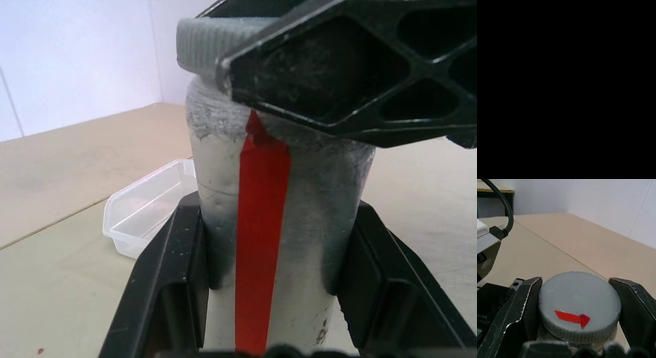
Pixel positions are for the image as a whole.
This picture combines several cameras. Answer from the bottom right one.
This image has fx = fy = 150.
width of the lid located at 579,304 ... 4.3 cm.
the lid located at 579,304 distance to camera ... 7.6 cm.
